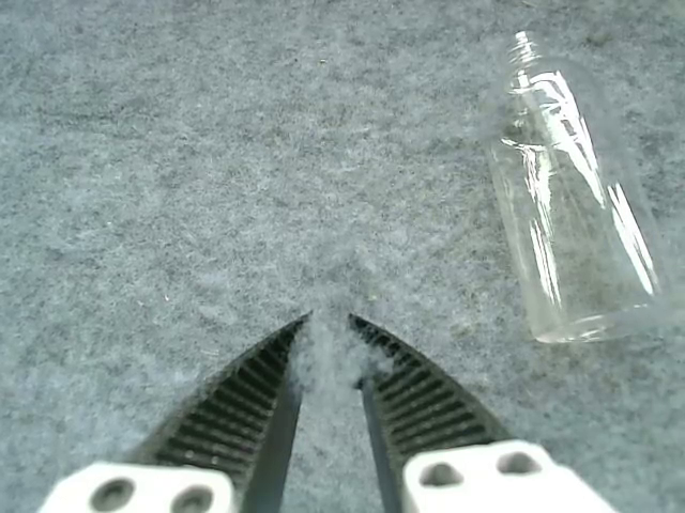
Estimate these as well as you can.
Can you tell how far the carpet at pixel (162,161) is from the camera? Around 7.7 inches.
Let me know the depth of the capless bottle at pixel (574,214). Around 6.1 inches.
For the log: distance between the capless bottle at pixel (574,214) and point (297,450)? Around 4.6 inches.
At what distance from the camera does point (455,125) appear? Around 7.8 inches.
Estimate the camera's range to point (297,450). Around 6.0 inches.
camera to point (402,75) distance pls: Around 8.2 inches.
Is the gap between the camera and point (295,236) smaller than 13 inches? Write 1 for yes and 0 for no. 1
